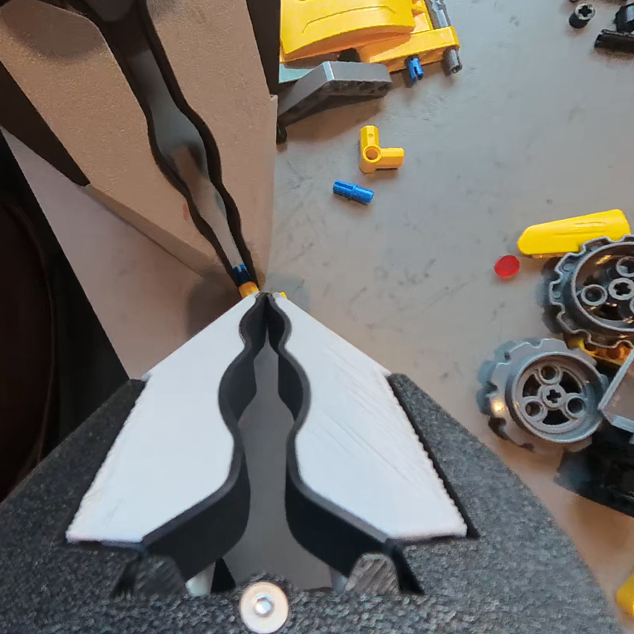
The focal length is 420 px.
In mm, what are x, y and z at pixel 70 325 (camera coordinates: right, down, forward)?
(-157, 6, 245)

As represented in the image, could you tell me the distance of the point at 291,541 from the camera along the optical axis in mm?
150

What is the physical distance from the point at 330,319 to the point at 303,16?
0.112m

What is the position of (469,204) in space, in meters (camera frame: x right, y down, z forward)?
(0.058, -0.043, 0.174)

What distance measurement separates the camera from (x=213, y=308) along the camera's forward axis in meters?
0.163

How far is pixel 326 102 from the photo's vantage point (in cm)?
17.8

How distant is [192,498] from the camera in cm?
6.5

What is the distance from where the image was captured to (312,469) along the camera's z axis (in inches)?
2.90

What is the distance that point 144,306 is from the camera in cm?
16.2

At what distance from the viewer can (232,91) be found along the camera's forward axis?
119 mm

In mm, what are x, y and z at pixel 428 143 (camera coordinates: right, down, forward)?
(43, -68, 177)

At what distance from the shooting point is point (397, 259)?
0.556 feet

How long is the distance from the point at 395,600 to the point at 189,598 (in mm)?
26

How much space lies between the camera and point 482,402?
0.531 ft
